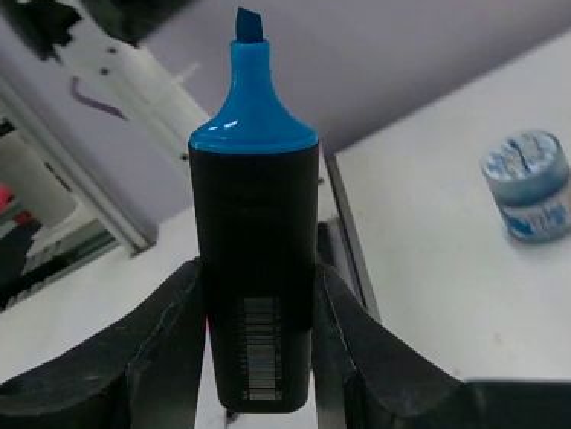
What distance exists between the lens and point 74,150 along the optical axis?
32.15 inches

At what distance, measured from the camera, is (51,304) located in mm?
906

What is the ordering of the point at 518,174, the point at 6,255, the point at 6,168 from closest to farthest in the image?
the point at 518,174
the point at 6,168
the point at 6,255

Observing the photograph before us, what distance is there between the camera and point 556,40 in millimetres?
723

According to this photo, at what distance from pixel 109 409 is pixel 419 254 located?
1.717 ft

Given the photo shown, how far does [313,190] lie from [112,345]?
57mm

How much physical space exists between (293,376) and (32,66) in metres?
0.724

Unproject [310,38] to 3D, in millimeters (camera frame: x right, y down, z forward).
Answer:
(32, -223, 758)

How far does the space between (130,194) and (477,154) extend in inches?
19.23

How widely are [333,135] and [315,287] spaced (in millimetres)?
715

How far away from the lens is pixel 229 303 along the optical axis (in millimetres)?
139

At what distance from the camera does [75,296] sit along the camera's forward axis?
34.71 inches

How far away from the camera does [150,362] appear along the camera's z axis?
87mm

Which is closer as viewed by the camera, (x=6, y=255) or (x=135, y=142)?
(x=135, y=142)

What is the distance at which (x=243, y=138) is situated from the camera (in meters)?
0.121

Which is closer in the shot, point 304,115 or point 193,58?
point 193,58

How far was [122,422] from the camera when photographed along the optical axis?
0.068 m

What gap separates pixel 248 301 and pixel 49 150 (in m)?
0.737

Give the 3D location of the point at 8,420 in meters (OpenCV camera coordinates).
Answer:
(-0.020, 0.015, 0.043)

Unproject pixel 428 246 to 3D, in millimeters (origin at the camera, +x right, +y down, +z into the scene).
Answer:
(135, 30, 570)

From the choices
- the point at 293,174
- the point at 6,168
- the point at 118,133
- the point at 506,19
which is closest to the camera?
the point at 293,174

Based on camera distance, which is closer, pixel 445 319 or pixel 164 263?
pixel 445 319

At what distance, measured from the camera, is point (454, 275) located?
1.719ft
